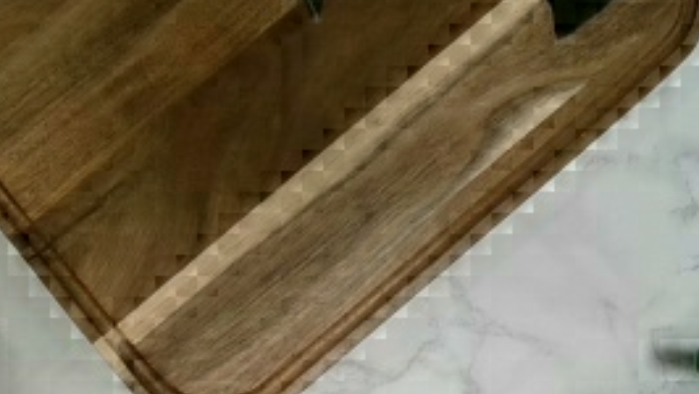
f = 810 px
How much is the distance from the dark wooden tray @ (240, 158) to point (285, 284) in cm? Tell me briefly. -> It comes to 7.2 cm.
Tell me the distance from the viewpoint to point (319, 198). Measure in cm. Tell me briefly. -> About 43.8 cm from the camera.
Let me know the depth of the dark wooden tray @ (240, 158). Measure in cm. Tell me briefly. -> It's roughly 43.8 cm from the lens.
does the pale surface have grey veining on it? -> Yes, faint grey veins
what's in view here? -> A wooden board with a groove along its edge on a white marbled surface, plus bits of dark objects at the edges of the frame.
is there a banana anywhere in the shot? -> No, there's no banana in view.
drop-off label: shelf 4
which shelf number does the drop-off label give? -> Shelf 4
